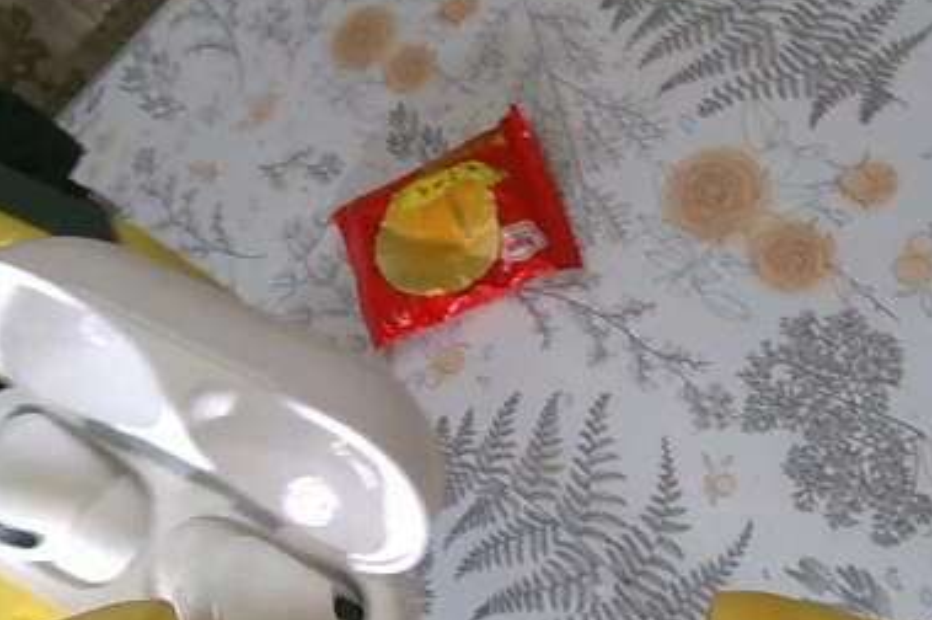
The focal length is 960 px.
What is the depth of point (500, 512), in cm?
37.7
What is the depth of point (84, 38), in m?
0.669
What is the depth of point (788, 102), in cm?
38.8
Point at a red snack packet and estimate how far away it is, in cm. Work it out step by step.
Location: (456, 234)
Endpoints: (353, 267), (555, 183)
Size in the image = √((555 - 353)² + (267 - 183)²) = 219 px
Actual size ≈ 9.9 cm
Depth = focal length · actual size / size in the image = 960 · 9.9 / 219 = 43.4 cm
